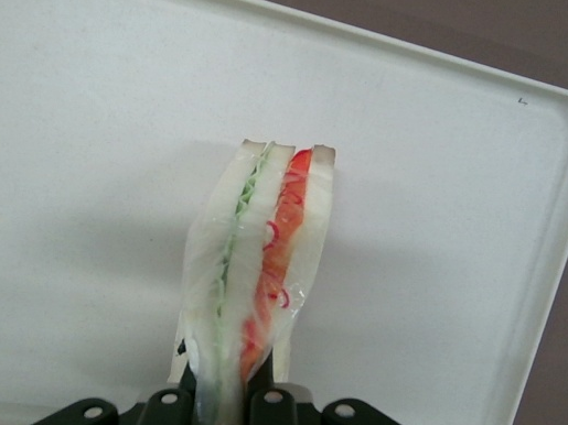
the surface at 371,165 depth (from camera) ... 25.8 centimeters.
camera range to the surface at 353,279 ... 26.6 centimeters.
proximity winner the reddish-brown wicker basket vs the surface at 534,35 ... No reddish-brown wicker basket in this image.
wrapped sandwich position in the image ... 258,268
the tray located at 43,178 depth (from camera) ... 22.6 centimeters.
